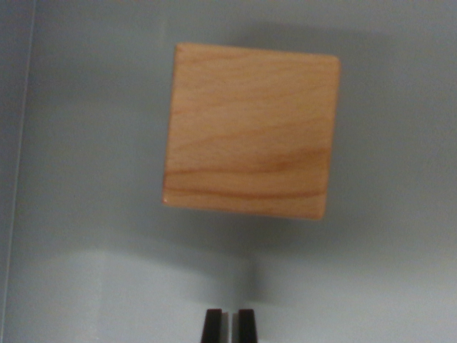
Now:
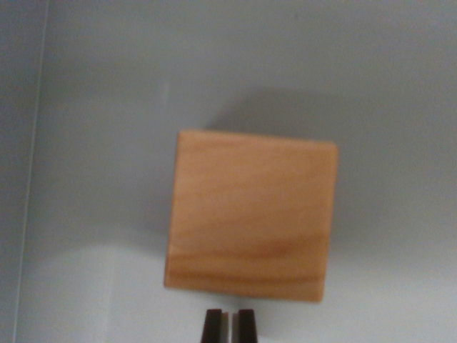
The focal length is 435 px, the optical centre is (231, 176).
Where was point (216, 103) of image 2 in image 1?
[215, 39]
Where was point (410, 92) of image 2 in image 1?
[412, 27]
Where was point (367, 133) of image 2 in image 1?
[369, 69]
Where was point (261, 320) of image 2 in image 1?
[261, 261]
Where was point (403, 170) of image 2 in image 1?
[406, 107]
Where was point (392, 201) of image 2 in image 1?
[394, 138]
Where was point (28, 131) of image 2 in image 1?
[25, 66]
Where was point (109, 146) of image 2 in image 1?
[107, 83]
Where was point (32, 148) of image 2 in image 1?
[29, 84]
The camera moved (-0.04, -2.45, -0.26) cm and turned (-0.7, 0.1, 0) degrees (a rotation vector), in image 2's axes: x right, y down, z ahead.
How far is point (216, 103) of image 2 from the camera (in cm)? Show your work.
Same point in image 1: (215, 39)
Lens distortion: small
Without the rotation = (215, 39) rotated by (0.7, -0.1, 0) degrees = (214, 33)
Parallax in y = 33 − 103 = -70 px
Pixels from centre = 33 − 176 = -143 px
Depth = (focal length × move down − pixels from centre × move ahead) / parallax = (435 × (-2.45) − (-143) × (-0.26)) / (-70) = (-1065.75 − 37.18) / (-70) = -1102.93 / (-70) = 15.8 cm
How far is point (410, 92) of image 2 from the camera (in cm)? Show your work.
Same point in image 1: (412, 27)
Lens distortion: small
Without the rotation = (412, 27) rotated by (0.7, -0.1, 0) degrees = (412, 21)
Parallax in y = 21 − 92 = -71 px
Pixels from centre = 21 − 176 = -155 px
Depth = (focal length × move down − pixels from centre × move ahead) / parallax = (435 × (-2.45) − (-155) × (-0.26)) / (-71) = (-1065.75 − 40.3) / (-71) = -1106.05 / (-71) = 15.6 cm
